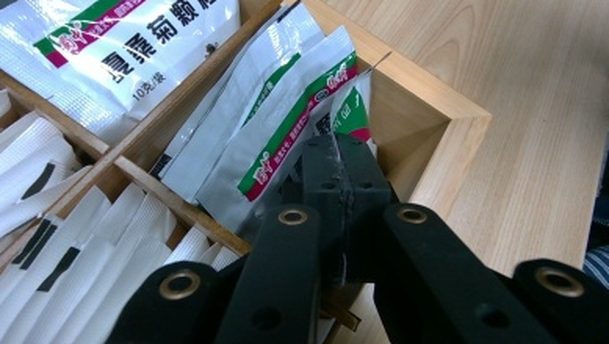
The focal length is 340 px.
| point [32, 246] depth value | 72 millimeters. |
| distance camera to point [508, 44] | 235 millimeters. |
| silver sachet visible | Yes. |
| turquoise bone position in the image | Not in frame. |
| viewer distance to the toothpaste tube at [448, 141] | Toothpaste tube not found. |
